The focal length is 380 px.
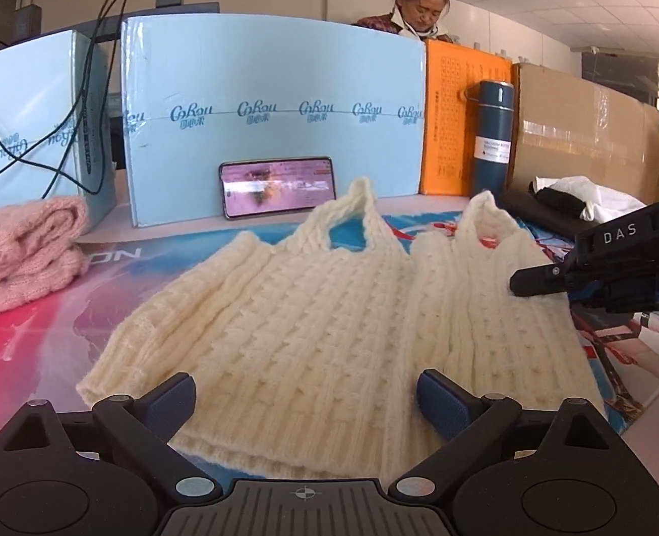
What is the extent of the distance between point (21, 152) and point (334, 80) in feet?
1.467

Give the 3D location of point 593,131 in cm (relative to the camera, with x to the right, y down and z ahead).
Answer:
(55.4, -28.9, 60.8)

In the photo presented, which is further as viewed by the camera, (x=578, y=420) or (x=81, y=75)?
(x=81, y=75)

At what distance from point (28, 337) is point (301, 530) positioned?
26.1 cm

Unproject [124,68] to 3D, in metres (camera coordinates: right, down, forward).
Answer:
(-0.244, -0.246, 0.361)

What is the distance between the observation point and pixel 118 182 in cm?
61.6

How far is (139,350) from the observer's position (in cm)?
15.2

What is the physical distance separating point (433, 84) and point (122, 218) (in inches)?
21.85

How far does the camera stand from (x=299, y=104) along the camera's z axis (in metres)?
0.490

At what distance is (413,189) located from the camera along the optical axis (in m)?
0.650

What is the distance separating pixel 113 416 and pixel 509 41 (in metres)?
5.948

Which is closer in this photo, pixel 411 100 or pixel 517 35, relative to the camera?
pixel 411 100

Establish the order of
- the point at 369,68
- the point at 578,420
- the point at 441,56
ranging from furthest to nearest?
the point at 441,56
the point at 369,68
the point at 578,420

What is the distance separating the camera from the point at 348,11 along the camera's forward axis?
3623 millimetres

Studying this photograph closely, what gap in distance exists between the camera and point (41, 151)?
1.169 feet

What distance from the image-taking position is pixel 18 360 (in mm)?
178

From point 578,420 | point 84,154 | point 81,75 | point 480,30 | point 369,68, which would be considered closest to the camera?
point 578,420

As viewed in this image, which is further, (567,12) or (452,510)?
(567,12)

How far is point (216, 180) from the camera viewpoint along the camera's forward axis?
0.471 meters

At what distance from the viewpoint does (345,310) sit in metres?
0.225

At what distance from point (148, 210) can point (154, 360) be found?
13.57 inches

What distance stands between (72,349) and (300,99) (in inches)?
16.80

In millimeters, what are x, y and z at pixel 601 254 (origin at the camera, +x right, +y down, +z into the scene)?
(139, -9, 156)
